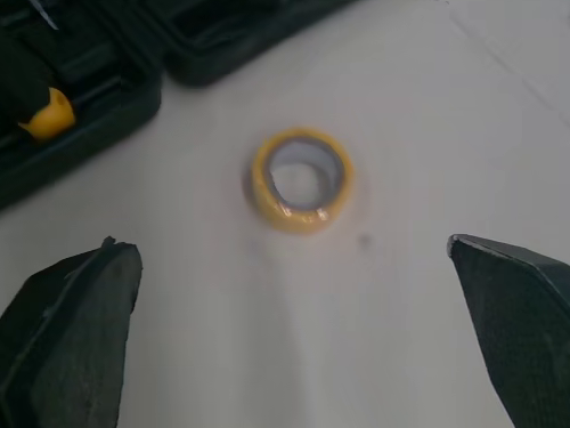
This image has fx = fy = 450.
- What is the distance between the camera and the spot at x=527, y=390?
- 7 cm
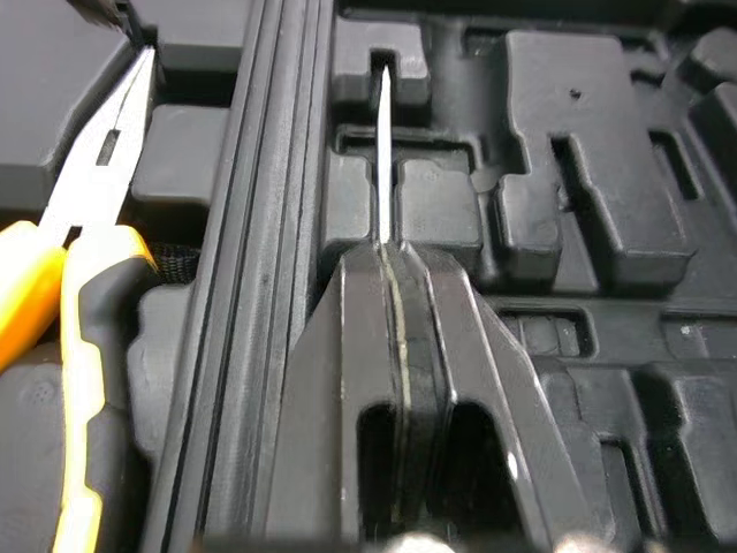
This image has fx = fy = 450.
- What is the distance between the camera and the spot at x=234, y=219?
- 10 cm
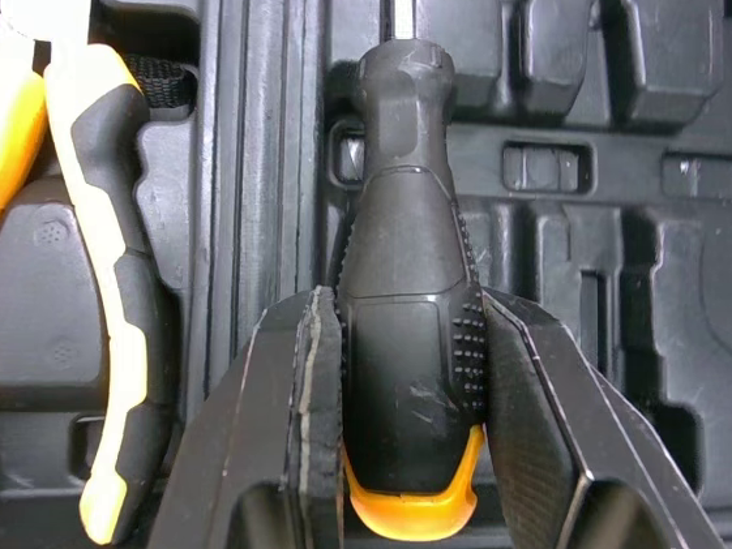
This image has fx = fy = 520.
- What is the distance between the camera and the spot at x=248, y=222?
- 11 cm
